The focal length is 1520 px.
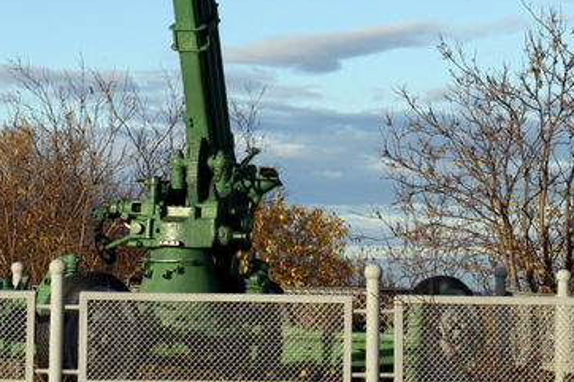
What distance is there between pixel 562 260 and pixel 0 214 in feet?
25.9

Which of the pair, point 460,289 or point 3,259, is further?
point 3,259

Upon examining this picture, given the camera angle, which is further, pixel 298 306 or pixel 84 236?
pixel 84 236

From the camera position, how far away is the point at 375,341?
39.3 ft

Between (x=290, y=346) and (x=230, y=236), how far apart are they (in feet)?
7.76

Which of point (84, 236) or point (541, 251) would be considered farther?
point (84, 236)

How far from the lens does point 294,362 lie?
12049mm

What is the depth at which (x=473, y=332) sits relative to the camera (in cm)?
1225

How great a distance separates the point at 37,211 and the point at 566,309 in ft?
34.2

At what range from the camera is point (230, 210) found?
1440 cm

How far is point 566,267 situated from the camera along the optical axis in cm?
1759

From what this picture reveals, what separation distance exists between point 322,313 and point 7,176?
9.97m

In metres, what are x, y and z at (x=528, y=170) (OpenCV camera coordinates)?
(2.74, -0.24, 17.55)

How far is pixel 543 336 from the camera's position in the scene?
489 inches

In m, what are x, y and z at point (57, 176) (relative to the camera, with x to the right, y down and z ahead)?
(-3.23, -0.20, 21.35)

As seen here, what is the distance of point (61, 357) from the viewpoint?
38.8ft

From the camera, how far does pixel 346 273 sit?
2186 cm

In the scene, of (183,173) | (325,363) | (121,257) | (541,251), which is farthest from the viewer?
(121,257)

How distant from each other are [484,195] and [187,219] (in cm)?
466

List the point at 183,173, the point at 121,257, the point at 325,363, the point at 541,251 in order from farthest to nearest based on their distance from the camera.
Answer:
the point at 121,257 → the point at 541,251 → the point at 183,173 → the point at 325,363

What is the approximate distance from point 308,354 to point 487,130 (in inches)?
243

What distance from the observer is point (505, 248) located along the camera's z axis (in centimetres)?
1762

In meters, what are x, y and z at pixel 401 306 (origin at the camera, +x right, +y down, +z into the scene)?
(0.90, 0.90, 12.11)
